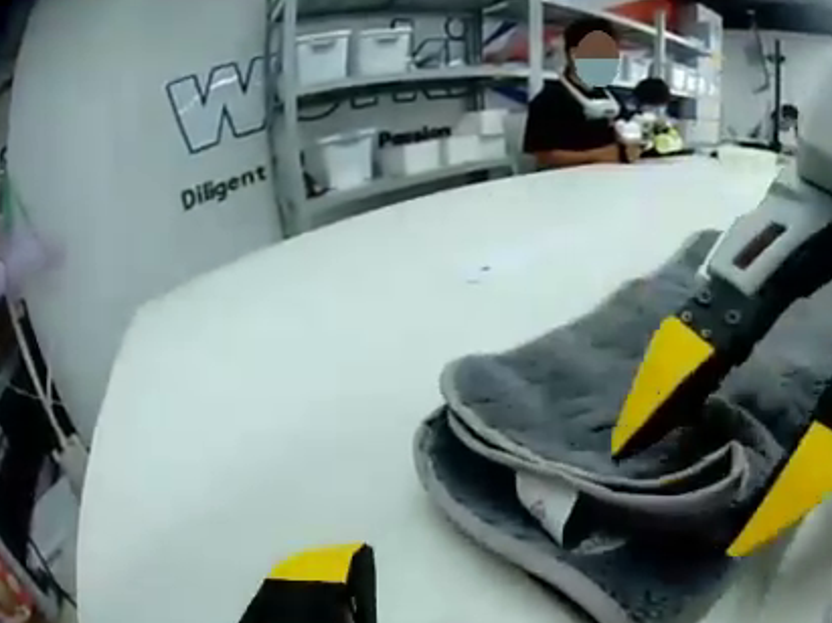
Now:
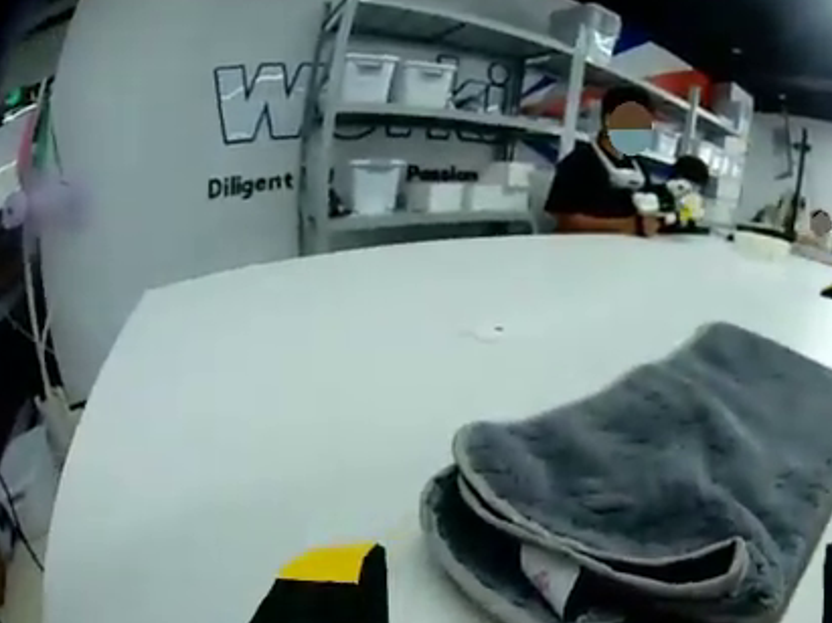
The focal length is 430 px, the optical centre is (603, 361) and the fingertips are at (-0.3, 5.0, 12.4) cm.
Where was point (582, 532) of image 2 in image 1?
[578, 455]
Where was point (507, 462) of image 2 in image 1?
[496, 391]
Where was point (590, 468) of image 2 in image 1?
[583, 387]
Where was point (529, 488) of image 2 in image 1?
[520, 414]
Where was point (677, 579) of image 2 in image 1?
[677, 491]
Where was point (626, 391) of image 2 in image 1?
[616, 307]
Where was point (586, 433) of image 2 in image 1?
[577, 353]
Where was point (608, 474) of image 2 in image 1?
[602, 391]
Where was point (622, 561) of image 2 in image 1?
[620, 481]
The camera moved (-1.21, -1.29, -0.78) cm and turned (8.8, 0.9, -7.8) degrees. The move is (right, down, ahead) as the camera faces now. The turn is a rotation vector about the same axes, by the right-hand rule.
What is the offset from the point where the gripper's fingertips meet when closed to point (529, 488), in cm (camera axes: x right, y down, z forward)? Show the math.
In image 1: (520, 414)
Lens distortion: small
Corrected for the turn = (520, 414) rotated by (-8.8, -0.9, 7.8) degrees = (499, 470)
Disparity in x = 499 - 529 = -30 px
Pixels from centre = 499 - 603 = -104 px
Depth = (focal length · move right - pixels from centre · move ahead) / disparity = (430 · (-1.21) - (-104) · (-0.78)) / (-30) = (-520.3 - 81.12) / (-30) = -601.42 / (-30) = 20.0 cm
Right of the camera ≈ -3.6 cm
Down from the camera ≈ 6.2 cm
From the fingertips = (right, down, depth) - fingertips = (-3.6, 6.2, 20.0) - (-0.3, 5.0, 12.4) = (-3.3, 1.2, 7.6) cm
Would the fingertips close on that exact spot? no
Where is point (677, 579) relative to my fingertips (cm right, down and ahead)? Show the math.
In image 1: (677, 491)
Lens distortion: too large to triangulate
Estimated depth ≈ 13.6 cm
Right of the camera ≈ 2.6 cm
Down from the camera ≈ 7.7 cm
From the fingertips = (right, down, depth) - fingertips = (2.6, 7.7, 13.6) - (-0.3, 5.0, 12.4) = (2.9, 2.7, 1.2) cm
Would the fingertips close on that exact spot? no
